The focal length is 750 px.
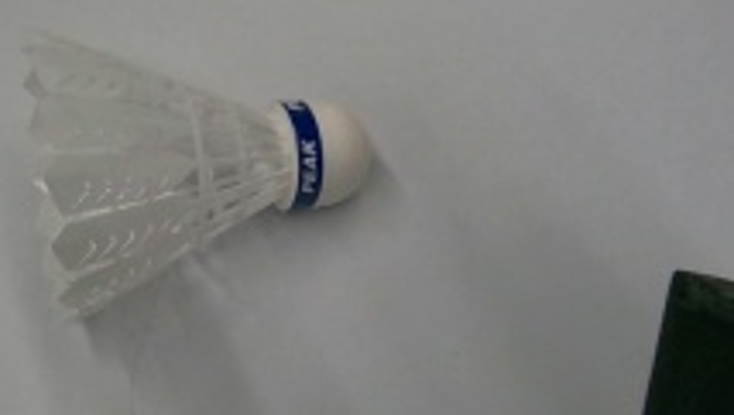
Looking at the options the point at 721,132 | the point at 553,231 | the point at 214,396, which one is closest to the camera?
the point at 214,396

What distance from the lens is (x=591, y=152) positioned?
20.2 cm

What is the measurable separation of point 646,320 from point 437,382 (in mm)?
49

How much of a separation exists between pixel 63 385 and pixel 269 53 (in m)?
0.108

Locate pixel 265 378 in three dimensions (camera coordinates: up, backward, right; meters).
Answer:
(-0.038, -0.163, -0.023)

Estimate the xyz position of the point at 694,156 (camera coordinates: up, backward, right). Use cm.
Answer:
(1.2, -20.3, 7.9)

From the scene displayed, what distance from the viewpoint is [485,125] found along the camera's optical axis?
0.670ft

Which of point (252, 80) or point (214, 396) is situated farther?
point (252, 80)

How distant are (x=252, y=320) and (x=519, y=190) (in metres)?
0.074

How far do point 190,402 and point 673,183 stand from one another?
0.128 meters

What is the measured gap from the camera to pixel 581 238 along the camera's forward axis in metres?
0.188

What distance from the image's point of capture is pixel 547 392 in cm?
16.7

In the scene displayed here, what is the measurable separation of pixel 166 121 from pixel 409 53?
89 mm

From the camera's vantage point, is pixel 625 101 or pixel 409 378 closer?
pixel 409 378

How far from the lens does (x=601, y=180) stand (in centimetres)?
19.7

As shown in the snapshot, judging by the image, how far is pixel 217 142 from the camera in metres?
0.157

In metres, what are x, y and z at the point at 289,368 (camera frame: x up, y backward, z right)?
(-0.036, -0.165, -0.017)

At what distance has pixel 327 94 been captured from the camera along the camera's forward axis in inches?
8.13

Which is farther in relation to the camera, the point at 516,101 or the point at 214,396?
the point at 516,101

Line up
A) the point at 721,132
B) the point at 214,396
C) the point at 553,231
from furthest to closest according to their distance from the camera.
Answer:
1. the point at 721,132
2. the point at 553,231
3. the point at 214,396

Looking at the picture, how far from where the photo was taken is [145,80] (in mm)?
150

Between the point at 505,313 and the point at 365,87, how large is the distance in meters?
0.073

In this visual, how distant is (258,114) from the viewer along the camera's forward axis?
6.68 inches
